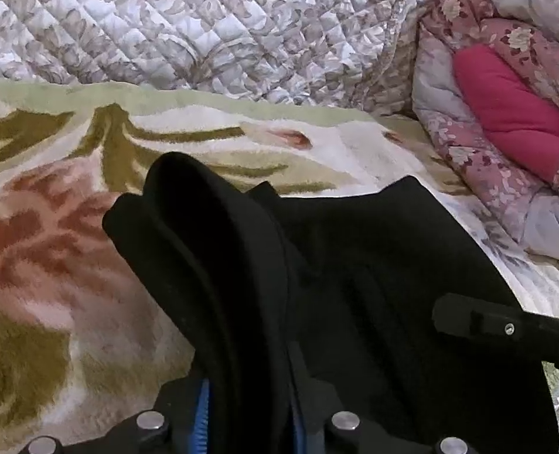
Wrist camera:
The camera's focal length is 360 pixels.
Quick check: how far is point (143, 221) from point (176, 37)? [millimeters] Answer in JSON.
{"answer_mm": 366}
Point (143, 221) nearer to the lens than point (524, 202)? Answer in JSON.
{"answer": true}
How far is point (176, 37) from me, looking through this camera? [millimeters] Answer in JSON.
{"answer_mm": 395}
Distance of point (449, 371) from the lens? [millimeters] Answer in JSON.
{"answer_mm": 142}
